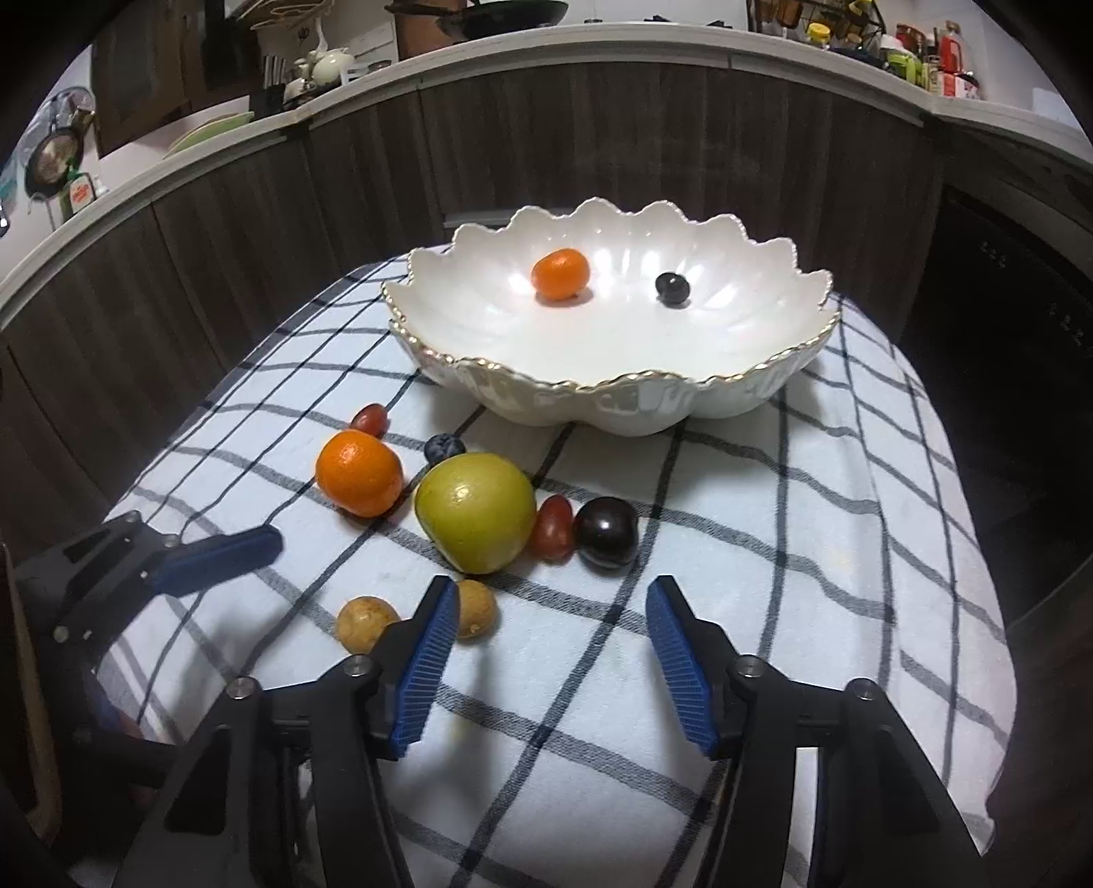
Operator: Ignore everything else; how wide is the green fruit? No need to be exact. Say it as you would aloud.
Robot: four centimetres
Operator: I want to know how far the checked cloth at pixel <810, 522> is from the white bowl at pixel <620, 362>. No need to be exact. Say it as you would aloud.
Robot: fifteen centimetres
